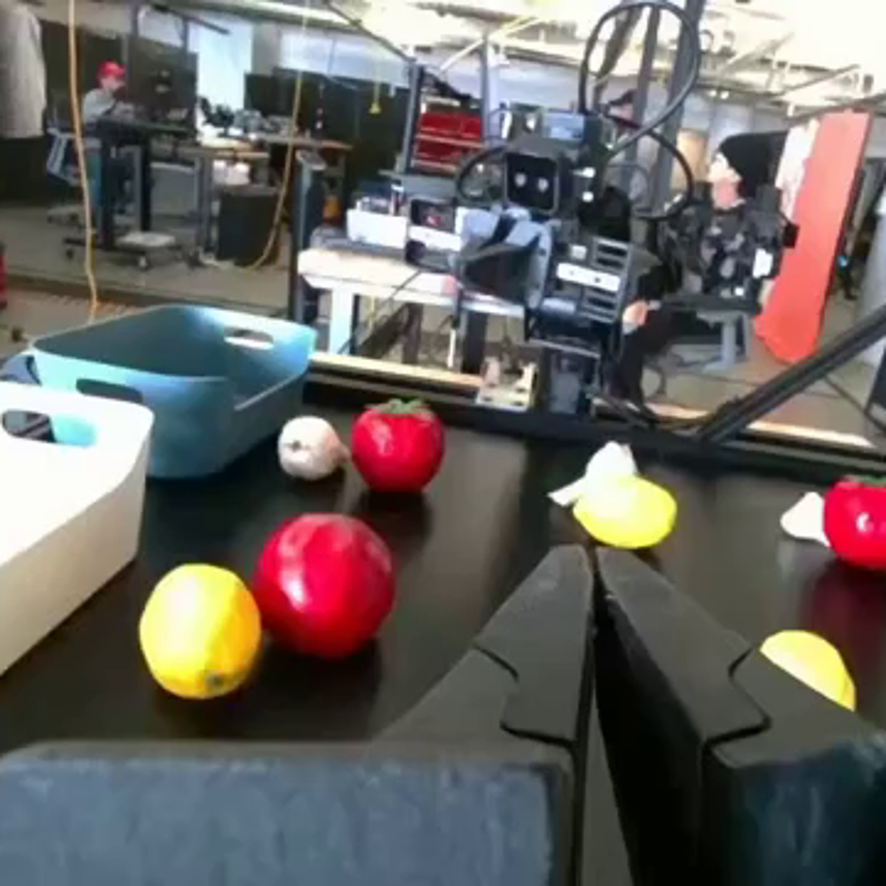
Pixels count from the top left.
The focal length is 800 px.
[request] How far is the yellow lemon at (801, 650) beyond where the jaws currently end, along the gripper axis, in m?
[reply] about 0.218m
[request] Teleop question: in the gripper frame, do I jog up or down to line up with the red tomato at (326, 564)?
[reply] down
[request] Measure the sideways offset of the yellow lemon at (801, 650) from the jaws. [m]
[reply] 0.117m right
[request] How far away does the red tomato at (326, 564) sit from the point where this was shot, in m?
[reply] about 0.372m
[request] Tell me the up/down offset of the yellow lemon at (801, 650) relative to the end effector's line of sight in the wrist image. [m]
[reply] 0.158m down
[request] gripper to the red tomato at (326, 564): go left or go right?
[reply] left
